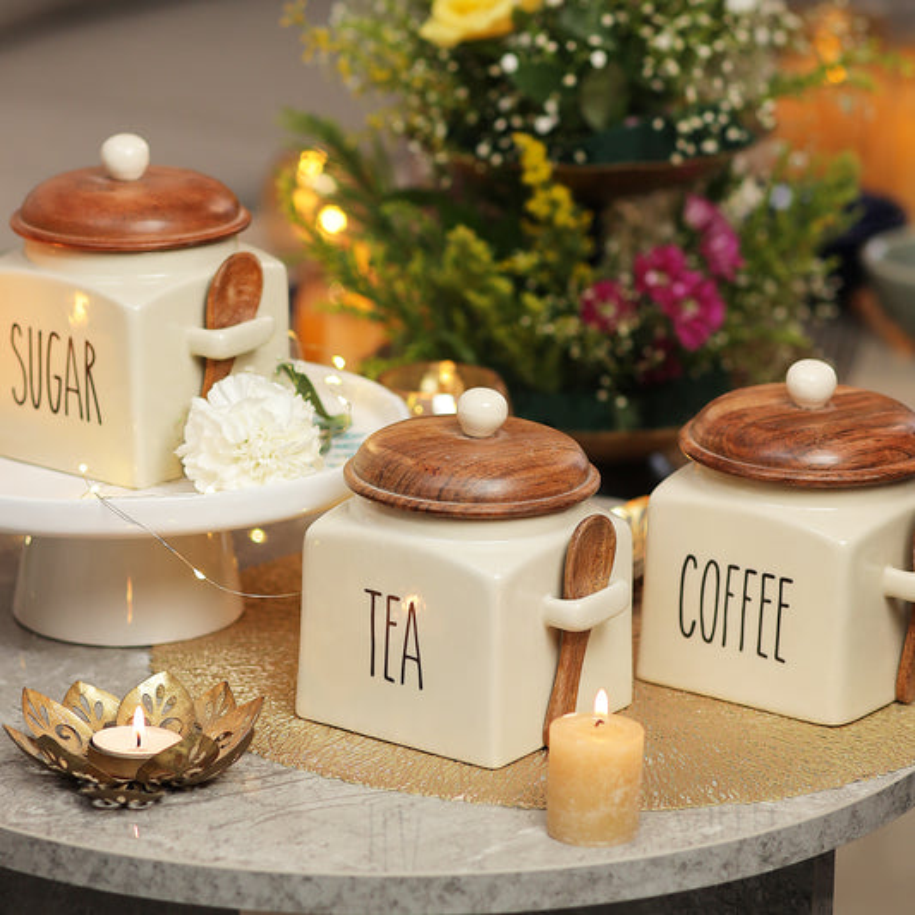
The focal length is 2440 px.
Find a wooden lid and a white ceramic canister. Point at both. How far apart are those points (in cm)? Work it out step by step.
Wooden lid: at (474, 464), depth ≈ 97.0 cm
White ceramic canister: at (457, 587), depth ≈ 96.5 cm
Offset across the image ≈ 4.9 cm
Depth offset = 97.0 - 96.5 = 0.5 cm
Total distance = sqrt(offset across the image^2 + depth offset^2) = sqrt(4.9^2 + 0.5^2) = 4.9 cm
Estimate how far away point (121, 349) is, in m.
1.062
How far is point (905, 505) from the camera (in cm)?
101.6
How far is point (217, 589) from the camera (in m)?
1.142
